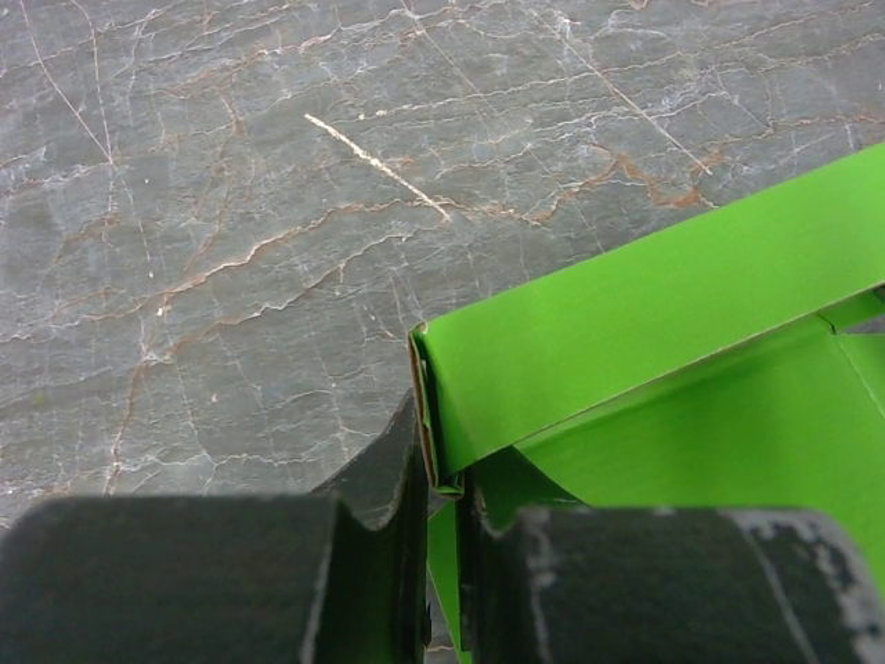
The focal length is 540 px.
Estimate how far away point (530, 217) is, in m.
0.181
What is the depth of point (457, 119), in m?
0.194
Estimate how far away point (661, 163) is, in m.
0.183
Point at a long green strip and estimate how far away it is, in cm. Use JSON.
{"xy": [523, 360], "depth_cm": 8.9}
